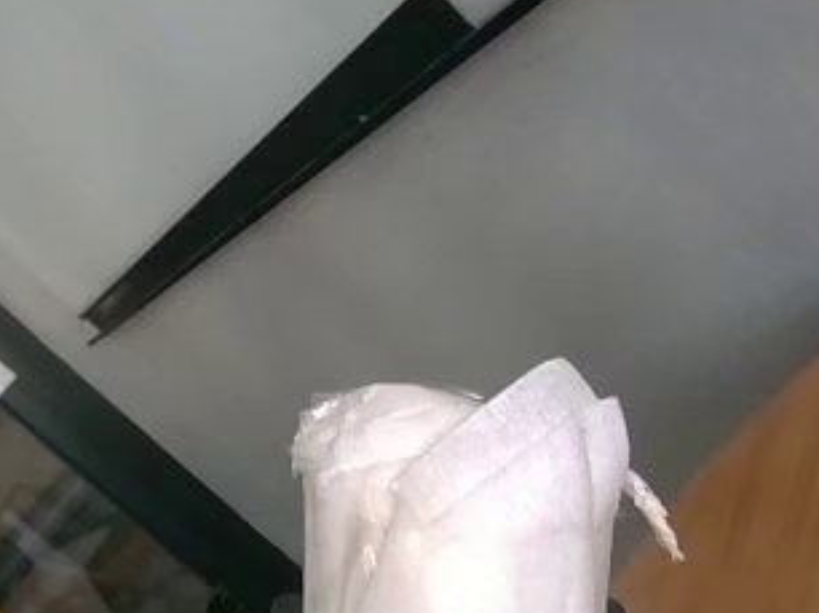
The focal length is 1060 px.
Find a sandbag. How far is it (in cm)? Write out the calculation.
Position in the image: (459, 592)
Opposite edges: (304, 611), (609, 592)
Size in pixels = sqrt((609 - 304)**2 + (611 - 592)**2) = 306 px
True size ~ 4.3 cm
Depth = focal length * true size / size in pixels = 1060 * 4.3 / 306 = 14.9 cm
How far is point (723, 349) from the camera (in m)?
0.84
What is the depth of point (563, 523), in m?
0.14
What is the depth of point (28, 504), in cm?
328.9
